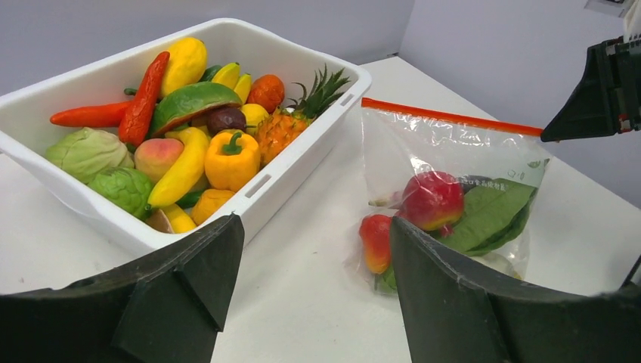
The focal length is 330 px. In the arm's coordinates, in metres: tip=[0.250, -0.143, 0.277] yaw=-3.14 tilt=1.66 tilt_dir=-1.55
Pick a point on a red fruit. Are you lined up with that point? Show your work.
Red fruit: pixel (375, 223)
Where the gripper would land if it went straight down: below the picture
Error right in the picture ≈ 0.097 m
Error up in the picture ≈ 0.166 m
Picture right, in the arm's axes = (cos(yaw), sin(yaw)) = (cos(-3.14), sin(-3.14)) = (-1.000, -0.002)
Picture up, in the arm's axes = (-sin(yaw), cos(yaw)) = (0.002, -1.000)
Move = error right × picture right + error up × picture up = 0.097 × (-1.000, -0.002) + 0.166 × (0.002, -1.000) = (-0.097, -0.166) m
Goal = tip + move = (0.250, -0.143) + (-0.097, -0.166) = (0.153, -0.309) m
Distance to move = √((-0.097)² + (-0.166)²) = 0.192 m
Lined up (within 0.02 m)? 0.192 ≥ 0.02, so no
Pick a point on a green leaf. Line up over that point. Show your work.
Green leaf: pixel (493, 204)
Where the gripper would land if it went straight down: below the picture
Error right in the picture ≈ 0.241 m
Error up in the picture ≈ 0.181 m
Picture right, in the arm's axes = (cos(yaw), sin(yaw)) = (cos(-3.14), sin(-3.14)) = (-1.000, -0.002)
Picture up, in the arm's axes = (-sin(yaw), cos(yaw)) = (0.002, -1.000)
Move = error right × picture right + error up × picture up = 0.241 × (-1.000, -0.002) + 0.181 × (0.002, -1.000) = (-0.241, -0.181) m
Goal = tip + move = (0.250, -0.143) + (-0.241, -0.181) = (0.009, -0.324) m
Distance to move = √((-0.241)² + (-0.181)²) = 0.301 m
Lined up before the move (within 0.02 m)? 0.301 ≥ 0.02, so no
